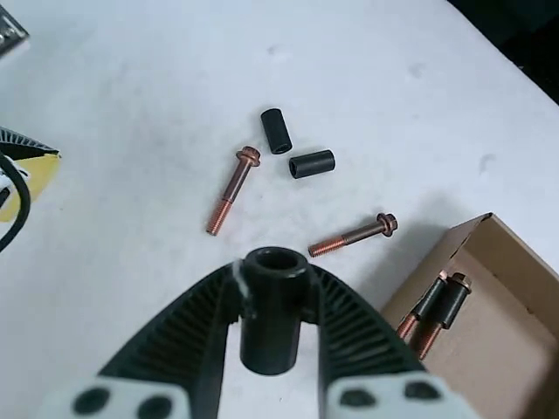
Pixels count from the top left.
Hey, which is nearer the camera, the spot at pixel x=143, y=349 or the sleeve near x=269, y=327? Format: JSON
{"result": "spot at pixel x=143, y=349"}

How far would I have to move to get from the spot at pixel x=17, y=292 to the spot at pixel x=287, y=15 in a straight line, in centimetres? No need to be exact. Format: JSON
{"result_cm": 32}

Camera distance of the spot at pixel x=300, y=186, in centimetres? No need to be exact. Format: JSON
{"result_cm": 32}

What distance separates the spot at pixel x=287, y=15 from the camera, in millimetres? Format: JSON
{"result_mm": 371}

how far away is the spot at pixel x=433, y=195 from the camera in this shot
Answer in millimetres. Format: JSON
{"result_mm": 353}

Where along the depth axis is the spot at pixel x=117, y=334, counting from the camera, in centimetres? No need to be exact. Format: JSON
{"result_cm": 27}

